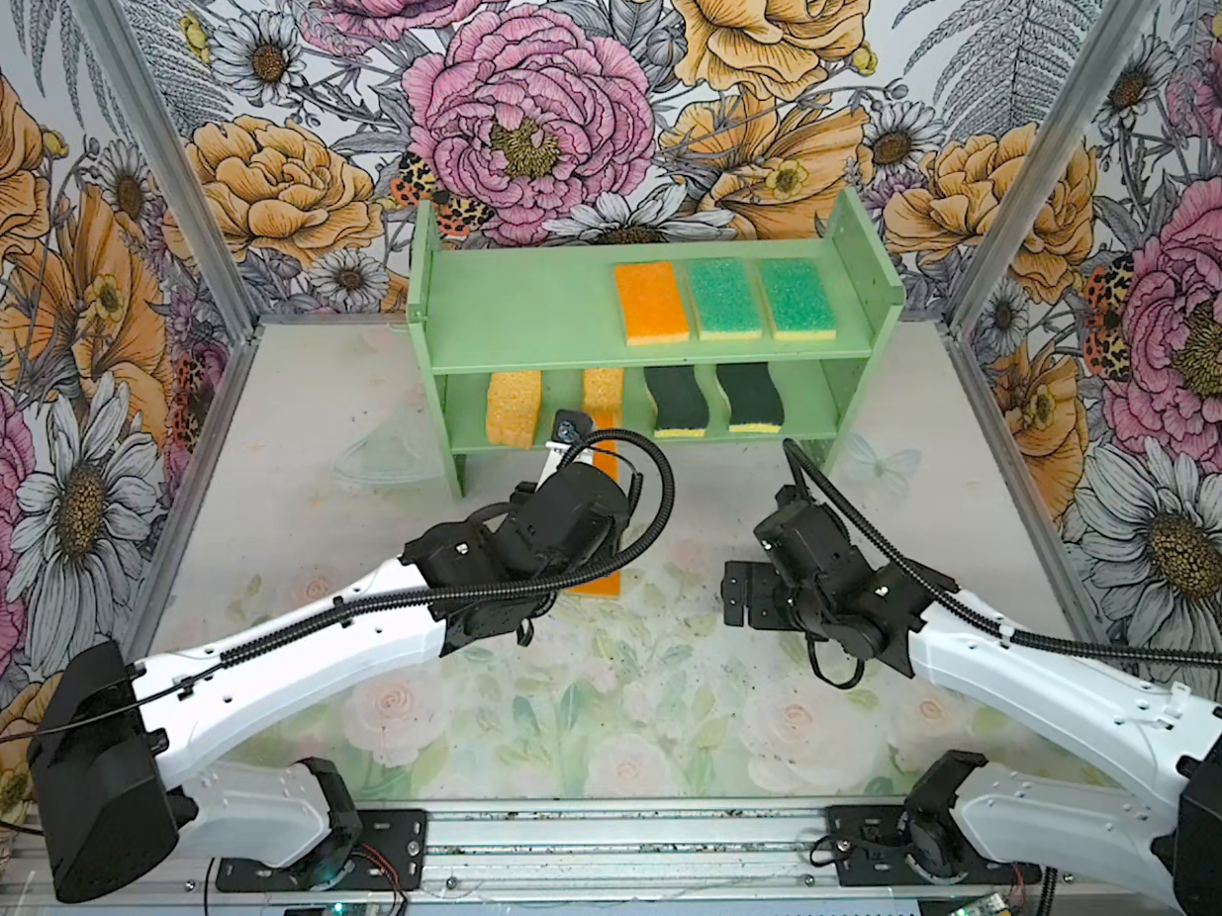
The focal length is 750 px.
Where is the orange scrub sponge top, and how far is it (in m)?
(654, 313), 0.842 m
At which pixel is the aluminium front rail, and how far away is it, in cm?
(526, 849), 76.5 cm
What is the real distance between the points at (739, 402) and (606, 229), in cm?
37.1
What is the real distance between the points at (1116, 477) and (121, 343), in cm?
125.7
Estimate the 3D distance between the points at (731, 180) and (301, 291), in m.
0.72
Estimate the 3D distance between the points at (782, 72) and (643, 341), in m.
0.43
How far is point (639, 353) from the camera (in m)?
0.82
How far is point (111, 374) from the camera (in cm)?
92.7
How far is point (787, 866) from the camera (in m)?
0.75
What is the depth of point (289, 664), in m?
0.46
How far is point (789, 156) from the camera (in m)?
1.07
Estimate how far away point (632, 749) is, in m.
0.82
